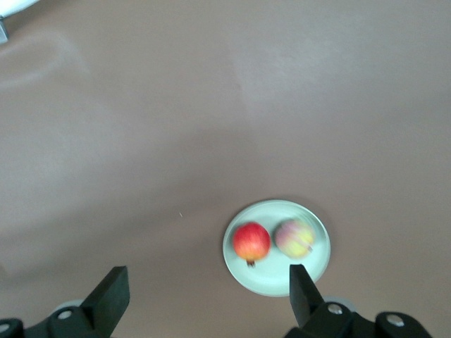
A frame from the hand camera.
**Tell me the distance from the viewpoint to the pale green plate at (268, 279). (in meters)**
The camera is 0.613 m from the pale green plate at (268, 279).

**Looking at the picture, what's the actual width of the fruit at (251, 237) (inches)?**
Maybe 3.0 in.

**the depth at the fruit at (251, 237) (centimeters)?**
53.4 cm, roughly.

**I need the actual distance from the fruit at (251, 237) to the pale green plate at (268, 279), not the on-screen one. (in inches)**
Somewhere around 5.8 in.

